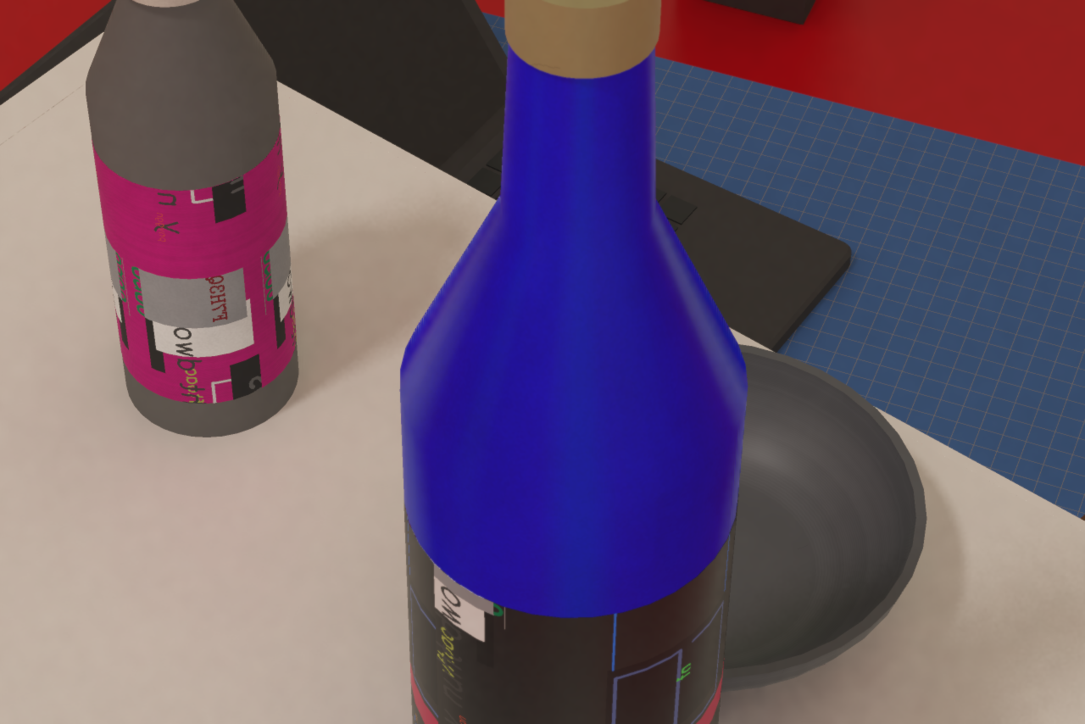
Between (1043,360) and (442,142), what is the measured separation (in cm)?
33.6

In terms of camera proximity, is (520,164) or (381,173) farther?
(381,173)

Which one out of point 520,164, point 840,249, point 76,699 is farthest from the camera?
point 840,249

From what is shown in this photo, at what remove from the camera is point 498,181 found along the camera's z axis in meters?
1.516

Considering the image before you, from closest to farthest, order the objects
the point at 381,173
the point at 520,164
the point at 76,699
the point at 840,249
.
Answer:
the point at 520,164 < the point at 76,699 < the point at 381,173 < the point at 840,249

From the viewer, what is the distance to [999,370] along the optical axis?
1.441 meters

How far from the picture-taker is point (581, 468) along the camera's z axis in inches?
23.32

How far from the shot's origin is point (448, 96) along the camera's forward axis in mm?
1521

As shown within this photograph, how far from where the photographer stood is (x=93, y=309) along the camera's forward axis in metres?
0.898

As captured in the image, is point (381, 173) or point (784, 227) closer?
point (381, 173)

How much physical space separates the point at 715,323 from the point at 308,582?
0.248 meters

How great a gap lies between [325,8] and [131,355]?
641mm

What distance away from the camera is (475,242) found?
596 millimetres

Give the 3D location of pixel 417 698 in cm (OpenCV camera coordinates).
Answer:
(-3.0, 8.1, 68.4)

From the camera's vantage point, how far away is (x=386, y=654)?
80.4cm

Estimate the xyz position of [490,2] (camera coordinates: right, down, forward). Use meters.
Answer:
(-0.049, -0.338, 2.677)

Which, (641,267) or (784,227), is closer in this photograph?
(641,267)

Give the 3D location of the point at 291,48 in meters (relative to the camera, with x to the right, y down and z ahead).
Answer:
(-0.128, -0.159, 1.447)

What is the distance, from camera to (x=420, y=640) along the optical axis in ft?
2.176

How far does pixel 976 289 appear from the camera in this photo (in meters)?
1.482

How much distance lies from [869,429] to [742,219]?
67.9 cm

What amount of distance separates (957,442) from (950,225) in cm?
15.7

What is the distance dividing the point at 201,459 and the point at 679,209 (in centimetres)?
68.0
